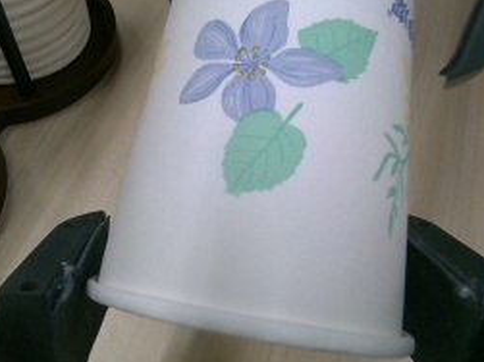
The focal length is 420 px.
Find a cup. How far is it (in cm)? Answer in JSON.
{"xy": [274, 203], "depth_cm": 6.1}
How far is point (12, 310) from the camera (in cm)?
6.5
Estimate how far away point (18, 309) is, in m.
0.065
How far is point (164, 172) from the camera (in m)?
0.068
